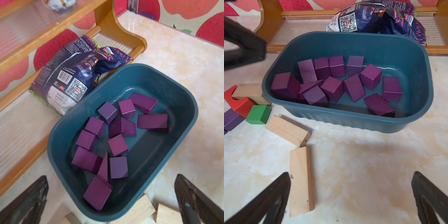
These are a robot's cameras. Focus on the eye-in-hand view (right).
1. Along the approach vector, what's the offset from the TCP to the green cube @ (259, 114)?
132 millimeters
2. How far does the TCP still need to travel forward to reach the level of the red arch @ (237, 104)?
137 millimeters
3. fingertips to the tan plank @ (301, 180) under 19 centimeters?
yes
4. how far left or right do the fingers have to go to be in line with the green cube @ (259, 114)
left by 164 millimeters
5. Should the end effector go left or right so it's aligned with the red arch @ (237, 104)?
left
